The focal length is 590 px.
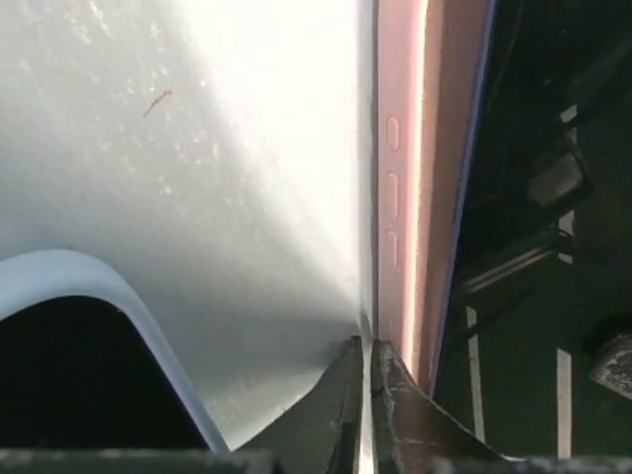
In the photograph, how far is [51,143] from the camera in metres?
0.090

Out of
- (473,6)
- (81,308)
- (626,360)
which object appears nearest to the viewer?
(81,308)

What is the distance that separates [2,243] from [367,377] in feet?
0.300

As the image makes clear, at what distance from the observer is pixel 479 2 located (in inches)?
4.64

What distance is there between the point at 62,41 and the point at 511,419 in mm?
148

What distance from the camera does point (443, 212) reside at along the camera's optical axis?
139 mm

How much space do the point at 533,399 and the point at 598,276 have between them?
43 millimetres

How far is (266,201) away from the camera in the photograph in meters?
0.116

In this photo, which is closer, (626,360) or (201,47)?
(201,47)

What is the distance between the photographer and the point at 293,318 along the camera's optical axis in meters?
0.133

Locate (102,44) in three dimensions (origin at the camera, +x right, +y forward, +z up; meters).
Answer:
(-0.030, 0.089, 0.027)

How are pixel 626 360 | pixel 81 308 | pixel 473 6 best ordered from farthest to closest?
pixel 626 360, pixel 473 6, pixel 81 308

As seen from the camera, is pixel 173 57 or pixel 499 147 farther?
pixel 499 147

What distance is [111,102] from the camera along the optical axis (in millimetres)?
92

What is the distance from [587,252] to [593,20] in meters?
0.055

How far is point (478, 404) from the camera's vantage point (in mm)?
164

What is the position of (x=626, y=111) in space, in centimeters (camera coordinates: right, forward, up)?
(6.9, 12.5, 2.8)

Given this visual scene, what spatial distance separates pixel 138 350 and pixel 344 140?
5.7 cm

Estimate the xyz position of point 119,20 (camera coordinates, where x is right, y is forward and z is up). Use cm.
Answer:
(-2.8, 8.9, 3.1)

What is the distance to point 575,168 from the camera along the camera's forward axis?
0.431 ft

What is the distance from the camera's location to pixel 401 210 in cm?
13.0

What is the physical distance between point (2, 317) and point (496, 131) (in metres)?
0.098
